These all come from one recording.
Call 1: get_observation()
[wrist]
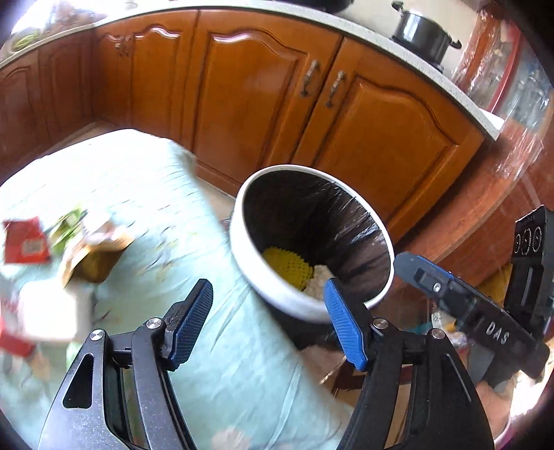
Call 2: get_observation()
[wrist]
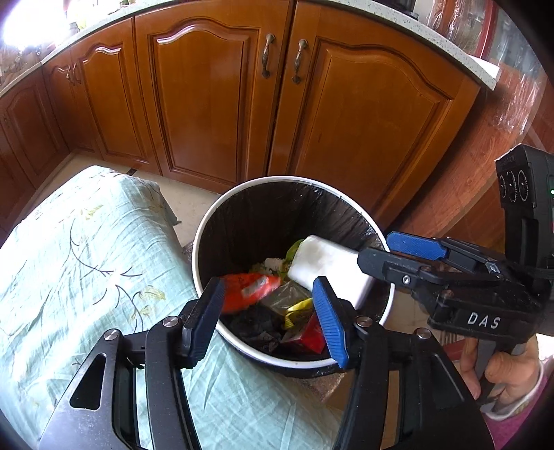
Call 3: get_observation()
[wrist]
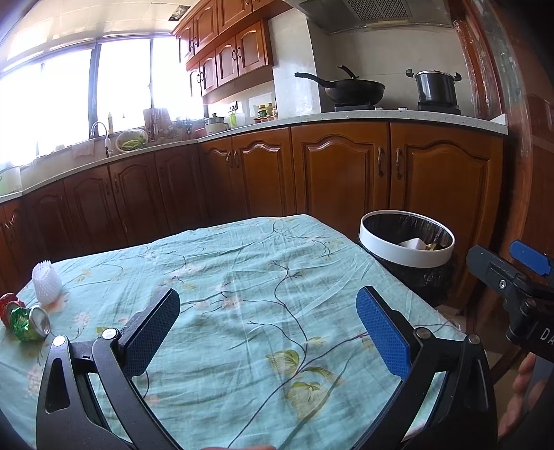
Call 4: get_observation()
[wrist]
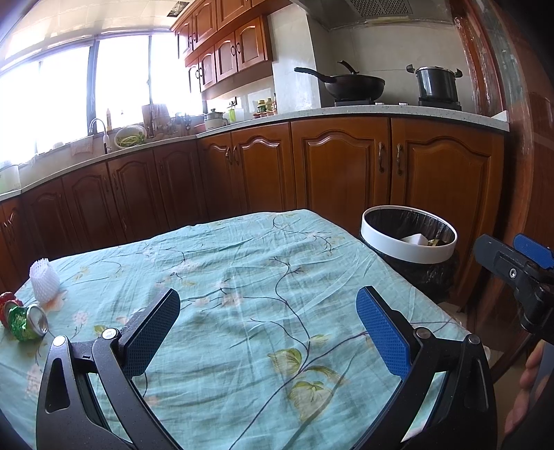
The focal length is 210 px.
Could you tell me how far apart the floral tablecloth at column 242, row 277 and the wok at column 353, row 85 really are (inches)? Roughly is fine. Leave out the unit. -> 38
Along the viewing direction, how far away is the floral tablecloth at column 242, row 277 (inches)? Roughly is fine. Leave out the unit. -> 12
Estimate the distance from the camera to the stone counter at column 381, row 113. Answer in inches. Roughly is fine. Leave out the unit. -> 23
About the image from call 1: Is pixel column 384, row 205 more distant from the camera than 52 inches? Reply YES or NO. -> NO.
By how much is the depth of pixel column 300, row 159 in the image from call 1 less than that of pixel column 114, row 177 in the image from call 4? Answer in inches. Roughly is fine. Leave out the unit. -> 20
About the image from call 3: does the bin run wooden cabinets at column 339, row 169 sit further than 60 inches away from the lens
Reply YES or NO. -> NO.
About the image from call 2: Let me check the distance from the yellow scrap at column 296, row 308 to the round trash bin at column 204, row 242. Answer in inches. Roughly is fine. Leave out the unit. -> 4
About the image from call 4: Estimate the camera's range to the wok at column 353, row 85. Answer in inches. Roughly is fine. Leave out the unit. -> 30
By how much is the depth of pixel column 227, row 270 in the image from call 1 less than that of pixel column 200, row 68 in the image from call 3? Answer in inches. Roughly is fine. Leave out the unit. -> 56
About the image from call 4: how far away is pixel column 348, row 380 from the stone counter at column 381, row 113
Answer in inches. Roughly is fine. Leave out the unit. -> 31
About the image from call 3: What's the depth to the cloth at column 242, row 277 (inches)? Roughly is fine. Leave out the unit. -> 13
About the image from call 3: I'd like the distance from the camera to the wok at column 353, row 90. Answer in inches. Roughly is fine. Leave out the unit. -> 31
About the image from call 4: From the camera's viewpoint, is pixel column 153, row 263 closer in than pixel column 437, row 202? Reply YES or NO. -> YES.
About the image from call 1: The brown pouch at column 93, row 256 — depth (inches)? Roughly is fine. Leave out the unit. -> 5
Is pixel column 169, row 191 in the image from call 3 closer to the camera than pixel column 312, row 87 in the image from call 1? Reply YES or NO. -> NO.
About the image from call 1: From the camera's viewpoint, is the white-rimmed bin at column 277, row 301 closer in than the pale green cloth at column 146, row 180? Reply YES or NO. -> YES.
